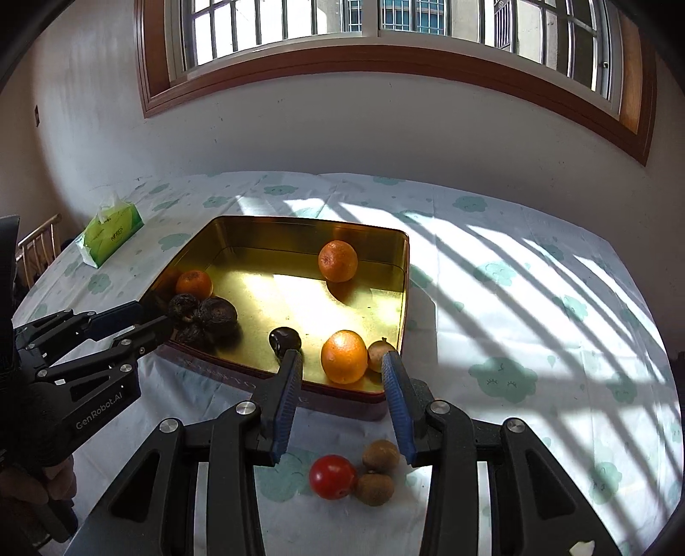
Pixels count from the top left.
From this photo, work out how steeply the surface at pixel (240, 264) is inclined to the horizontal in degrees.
1
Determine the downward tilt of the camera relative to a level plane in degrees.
43
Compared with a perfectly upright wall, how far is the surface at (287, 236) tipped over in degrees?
3
